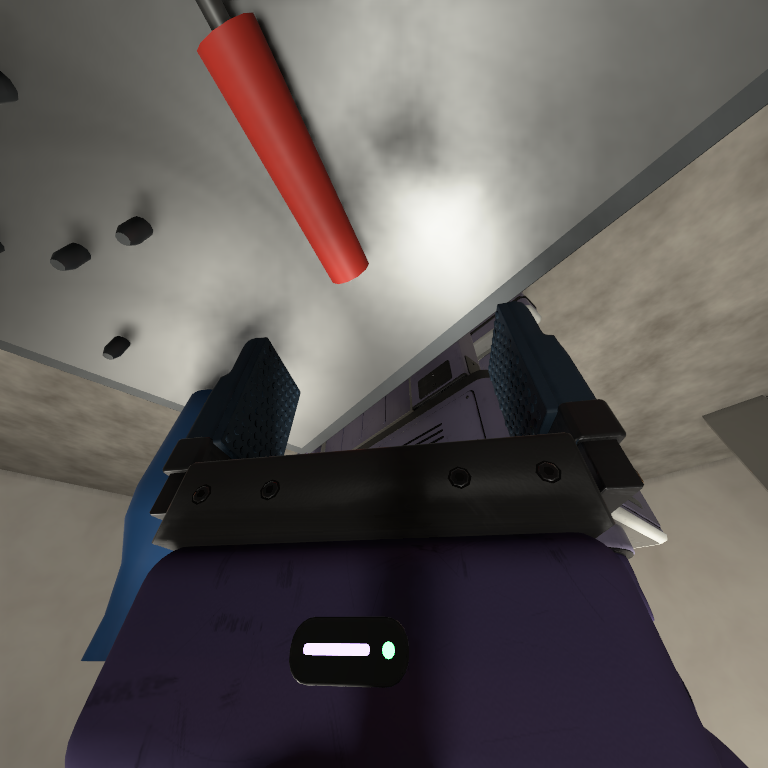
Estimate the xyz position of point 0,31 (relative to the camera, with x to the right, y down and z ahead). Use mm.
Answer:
(-217, -200, 162)

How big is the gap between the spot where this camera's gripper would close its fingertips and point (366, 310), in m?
0.178

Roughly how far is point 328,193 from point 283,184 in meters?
0.029

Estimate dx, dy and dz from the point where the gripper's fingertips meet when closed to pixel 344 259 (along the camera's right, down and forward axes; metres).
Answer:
(-0.031, -0.083, 0.091)

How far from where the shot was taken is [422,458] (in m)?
0.065

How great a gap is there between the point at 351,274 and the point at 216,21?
14.0cm

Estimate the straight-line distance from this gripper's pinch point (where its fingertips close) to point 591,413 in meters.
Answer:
0.082

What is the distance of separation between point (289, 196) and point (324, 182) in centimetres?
2.5

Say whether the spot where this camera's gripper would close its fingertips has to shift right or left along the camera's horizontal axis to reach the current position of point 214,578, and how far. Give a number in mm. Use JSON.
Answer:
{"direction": "left", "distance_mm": 33}

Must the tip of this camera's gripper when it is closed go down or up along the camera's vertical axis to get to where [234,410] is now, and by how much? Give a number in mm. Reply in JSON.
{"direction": "down", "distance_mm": 23}

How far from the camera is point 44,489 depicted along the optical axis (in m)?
2.680

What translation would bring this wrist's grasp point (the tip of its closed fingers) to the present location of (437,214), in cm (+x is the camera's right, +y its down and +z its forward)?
(4.3, -12.2, 9.8)

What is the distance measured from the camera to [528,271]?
0.861 ft

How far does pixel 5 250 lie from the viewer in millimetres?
254

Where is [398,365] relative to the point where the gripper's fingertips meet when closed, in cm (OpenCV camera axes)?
(1.8, -0.9, 22.4)

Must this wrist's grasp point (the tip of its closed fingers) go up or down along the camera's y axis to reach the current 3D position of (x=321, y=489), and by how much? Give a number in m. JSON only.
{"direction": "down", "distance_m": 0.037}

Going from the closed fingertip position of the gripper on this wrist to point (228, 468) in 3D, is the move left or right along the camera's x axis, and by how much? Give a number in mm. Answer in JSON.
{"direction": "left", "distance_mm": 39}

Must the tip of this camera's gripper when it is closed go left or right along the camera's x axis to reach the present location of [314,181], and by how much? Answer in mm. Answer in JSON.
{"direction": "left", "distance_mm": 45}

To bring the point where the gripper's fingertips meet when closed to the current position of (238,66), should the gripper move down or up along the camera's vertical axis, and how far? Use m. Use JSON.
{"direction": "up", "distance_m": 0.150}

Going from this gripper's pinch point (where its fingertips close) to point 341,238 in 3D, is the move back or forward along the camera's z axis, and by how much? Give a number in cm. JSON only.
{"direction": "forward", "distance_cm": 8.2}
